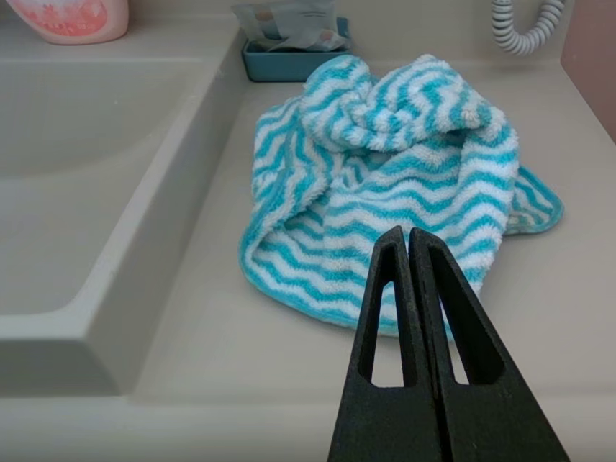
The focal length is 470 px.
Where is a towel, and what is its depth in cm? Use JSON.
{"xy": [386, 152], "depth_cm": 34.0}
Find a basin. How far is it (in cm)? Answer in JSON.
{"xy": [70, 145], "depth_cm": 45.9}
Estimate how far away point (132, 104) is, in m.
0.44
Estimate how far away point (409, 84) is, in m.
0.32
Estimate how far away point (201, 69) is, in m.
0.42
